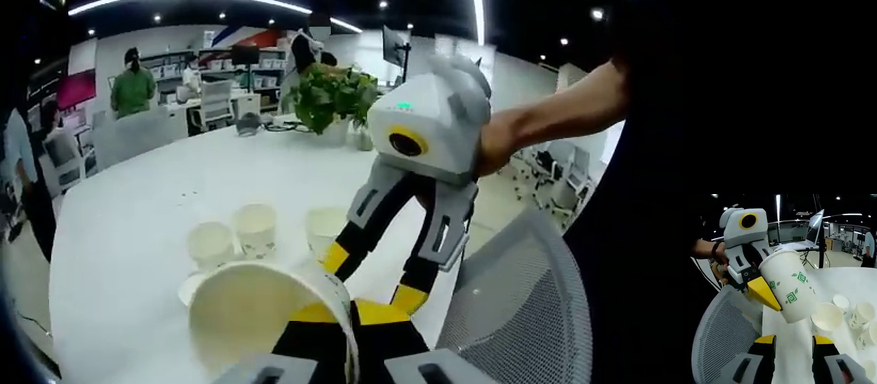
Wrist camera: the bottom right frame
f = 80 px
Query: Please tell me the depth of the paper cup at 789,286 as seen from the camera. Round it.
Result: 9 centimeters
Query: Give me the range from the camera to the surface at 775,324. Round it.
Result: 26 centimeters
Query: Can you see whether the surface at 821,292 or the surface at 724,301 is farther from the camera?
Result: The surface at 821,292
Query: So how far away from us is the surface at 810,227 in this picture? Round it.
Result: 49 centimeters
Query: What is the depth value of the surface at 824,274? Round it.
Result: 45 centimeters
Query: What is the distance between the camera and the surface at 837,255? Round it.
Result: 288 centimeters
Query: From this vantage point, how far off is the surface at 841,329? Round it.
Result: 19 centimeters
